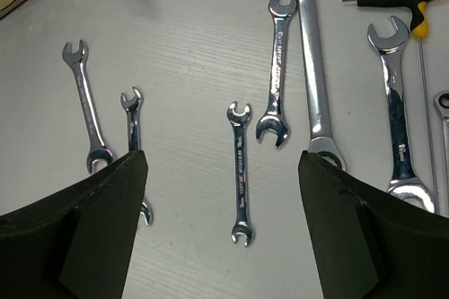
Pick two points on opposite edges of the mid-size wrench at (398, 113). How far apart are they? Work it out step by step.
Real size ≈ 14.1 cm
Edges: (387, 38), (411, 198)
Size in the image = √((411 − 387)² + (198 − 38)²) = 162 px
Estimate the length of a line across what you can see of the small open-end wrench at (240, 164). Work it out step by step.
Real size ≈ 11.2 cm
Edges: (239, 114), (242, 234)
Size in the image = √((242 − 239)² + (234 − 114)²) = 120 px
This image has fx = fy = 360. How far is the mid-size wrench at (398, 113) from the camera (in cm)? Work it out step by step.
Depth = focal length × real size / size in the image = 360 × 14.1 / 162 = 31.3 cm
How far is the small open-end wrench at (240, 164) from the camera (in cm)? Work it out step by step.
Depth = focal length × real size / size in the image = 360 × 11.2 / 120 = 33.6 cm
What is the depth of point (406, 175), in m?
0.292
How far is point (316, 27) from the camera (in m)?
0.340
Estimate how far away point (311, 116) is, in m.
0.324
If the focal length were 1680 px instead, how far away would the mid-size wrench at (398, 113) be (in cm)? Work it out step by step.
Depth = focal length × real size / size in the image = 1680 × 14.1 / 162 = 146.2 cm
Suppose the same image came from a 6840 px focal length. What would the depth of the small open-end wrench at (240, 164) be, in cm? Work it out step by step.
Depth = focal length × real size / size in the image = 6840 × 11.2 / 120 = 638.4 cm
